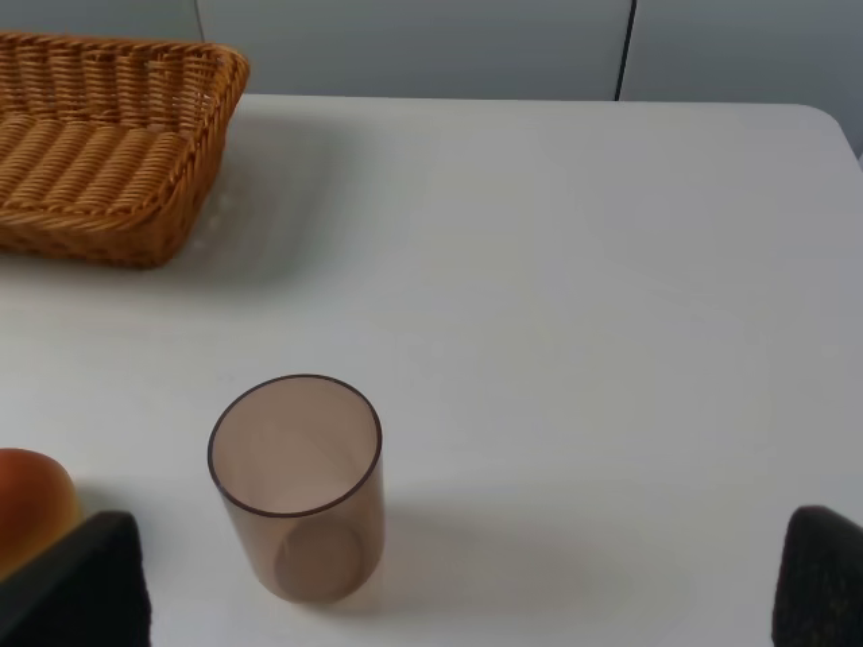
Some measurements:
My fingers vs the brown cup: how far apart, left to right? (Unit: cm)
6.6 cm to the left
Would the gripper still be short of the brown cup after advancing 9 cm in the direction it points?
Yes
